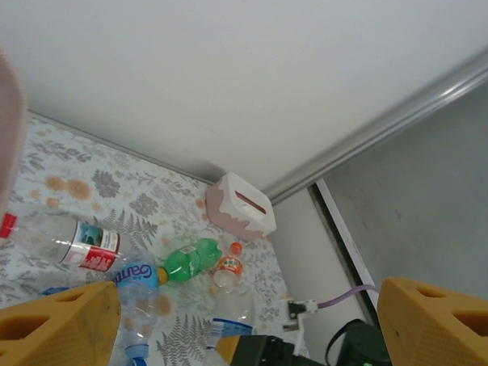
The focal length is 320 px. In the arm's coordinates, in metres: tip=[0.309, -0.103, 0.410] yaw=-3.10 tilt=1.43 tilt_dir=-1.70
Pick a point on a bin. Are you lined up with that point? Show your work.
Bin: pixel (4, 136)
Going straight down, the gripper lands: below the picture
Offset right in the picture ~ -0.090 m
Offset up in the picture ~ 0.117 m
Picture right, in the arm's axes = (cos(yaw), sin(yaw)) = (cos(-3.10), sin(-3.10)) = (-0.999, -0.042)
Picture up, in the arm's axes = (-sin(yaw), cos(yaw)) = (0.042, -0.999)
Move = offset right * picture right + offset up * picture up = -0.090 * (-0.999, -0.042) + 0.117 * (0.042, -0.999) = (0.095, -0.113) m
New position = tip + move = (0.309, -0.103) + (0.095, -0.113) = (0.404, -0.216) m
Distance to move = sqrt(0.095**2 + (-0.113)**2) = 0.148 m
Lined up (within 0.02 m)? 0.148 >= 0.02, so no
